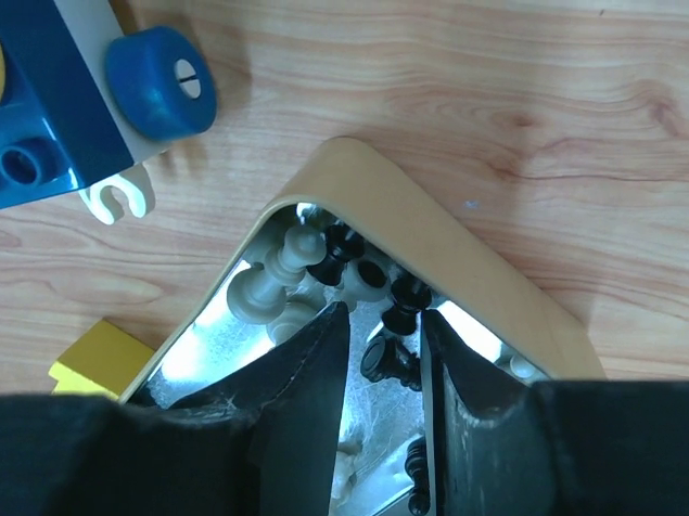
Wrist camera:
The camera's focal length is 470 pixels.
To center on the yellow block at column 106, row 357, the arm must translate left.
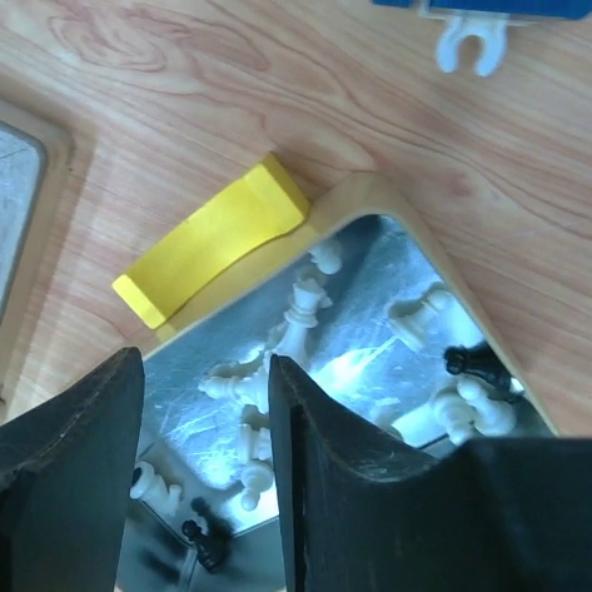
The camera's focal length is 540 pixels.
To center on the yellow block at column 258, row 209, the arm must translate right.
